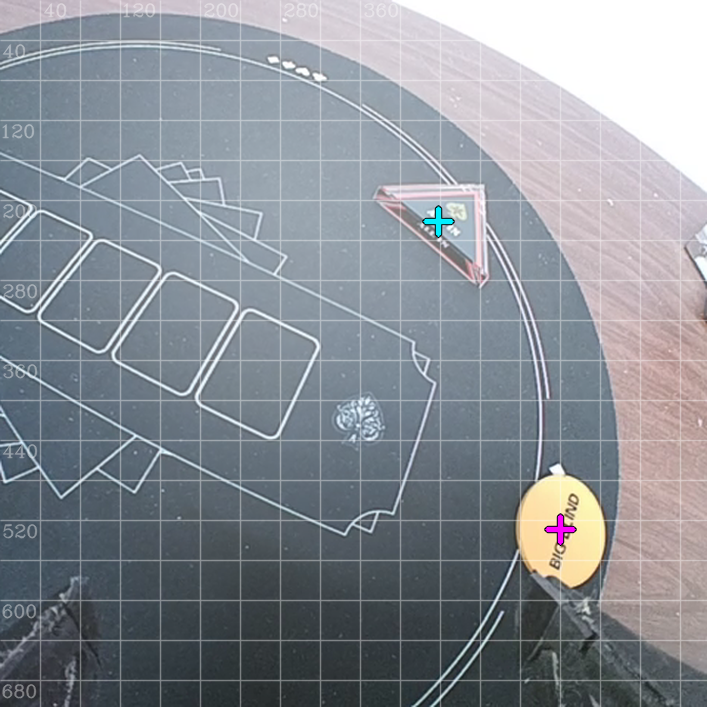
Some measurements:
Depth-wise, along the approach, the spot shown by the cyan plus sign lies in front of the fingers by 18.1 centimetres.
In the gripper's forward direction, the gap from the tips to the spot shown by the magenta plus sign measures 7.2 centimetres.
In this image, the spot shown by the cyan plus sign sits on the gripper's right.
